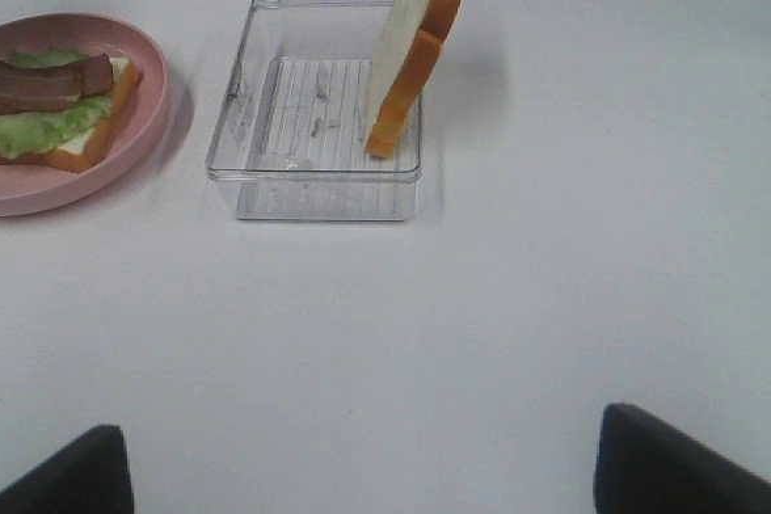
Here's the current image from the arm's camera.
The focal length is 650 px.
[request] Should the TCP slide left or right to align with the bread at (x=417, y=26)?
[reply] right
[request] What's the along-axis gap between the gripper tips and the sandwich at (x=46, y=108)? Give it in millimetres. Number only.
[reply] 373
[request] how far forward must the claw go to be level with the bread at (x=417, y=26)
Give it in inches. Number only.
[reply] 12.0
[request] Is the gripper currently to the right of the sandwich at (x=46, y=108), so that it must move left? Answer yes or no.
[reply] yes
